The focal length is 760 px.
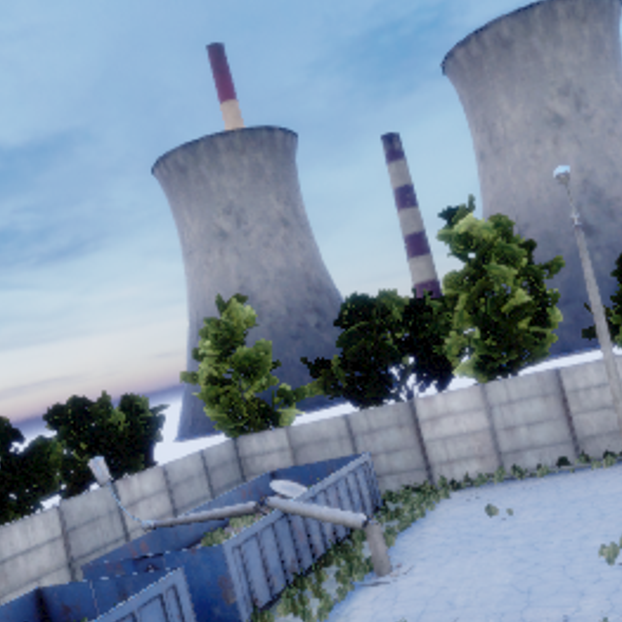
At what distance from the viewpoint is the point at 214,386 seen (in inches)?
1351

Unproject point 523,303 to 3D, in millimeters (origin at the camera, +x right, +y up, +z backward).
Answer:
(8160, 64, -29318)

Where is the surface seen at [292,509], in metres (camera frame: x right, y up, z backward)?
(-0.53, -5.69, -20.74)

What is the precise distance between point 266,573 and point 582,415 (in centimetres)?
1468

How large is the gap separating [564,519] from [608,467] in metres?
6.28

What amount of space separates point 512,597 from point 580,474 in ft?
38.3

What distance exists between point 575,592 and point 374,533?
5.90 metres

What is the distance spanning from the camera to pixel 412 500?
27.7 meters

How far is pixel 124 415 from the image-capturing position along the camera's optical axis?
103 feet

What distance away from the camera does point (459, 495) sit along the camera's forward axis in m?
27.7

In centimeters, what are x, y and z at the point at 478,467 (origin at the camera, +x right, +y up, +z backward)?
(669, -640, -2975)

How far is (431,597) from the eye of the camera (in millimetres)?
17270

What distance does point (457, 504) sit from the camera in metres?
26.3

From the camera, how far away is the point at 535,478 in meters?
27.5

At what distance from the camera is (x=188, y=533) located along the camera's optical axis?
78.5ft

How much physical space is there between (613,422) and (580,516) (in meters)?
7.77

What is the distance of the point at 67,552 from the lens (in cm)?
2253

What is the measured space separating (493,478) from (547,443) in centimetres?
254
